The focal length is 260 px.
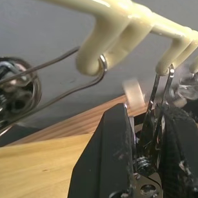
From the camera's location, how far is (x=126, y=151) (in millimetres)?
68

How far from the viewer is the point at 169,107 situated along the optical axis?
3.29 inches

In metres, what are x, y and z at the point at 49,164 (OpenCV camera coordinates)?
(-0.071, 0.095, 0.376)

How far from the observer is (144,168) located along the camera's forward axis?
0.087 meters

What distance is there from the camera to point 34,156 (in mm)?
358

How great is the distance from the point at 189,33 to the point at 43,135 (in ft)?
1.646

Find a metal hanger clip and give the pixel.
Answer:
[149, 129]

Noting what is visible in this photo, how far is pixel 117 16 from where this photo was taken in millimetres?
65

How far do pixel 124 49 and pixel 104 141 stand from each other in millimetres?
29

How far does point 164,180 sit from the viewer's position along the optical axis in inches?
2.95

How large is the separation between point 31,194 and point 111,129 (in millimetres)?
290

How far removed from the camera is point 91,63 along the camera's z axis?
0.082 m

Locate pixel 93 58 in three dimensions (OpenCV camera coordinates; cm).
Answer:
(-0.2, -1.3, 8.1)

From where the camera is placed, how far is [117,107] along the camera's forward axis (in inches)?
3.36
